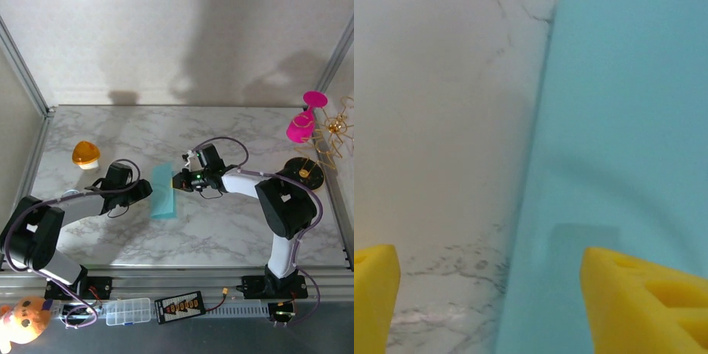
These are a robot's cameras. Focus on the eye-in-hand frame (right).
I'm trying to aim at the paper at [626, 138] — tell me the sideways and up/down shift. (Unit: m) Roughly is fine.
0.06 right, 0.02 up
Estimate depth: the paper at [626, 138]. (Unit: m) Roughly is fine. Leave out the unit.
0.14
